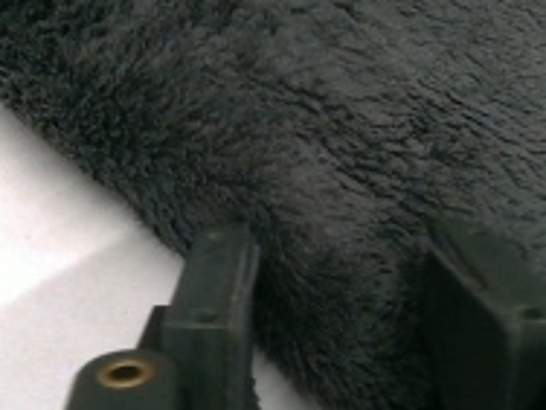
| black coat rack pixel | black coat rack not visible |
| point x=431, y=56 camera range (cm) | 13.3 |
| pixel of the towel | x=358, y=74 |
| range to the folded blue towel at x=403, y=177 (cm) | can't see any folded blue towel |
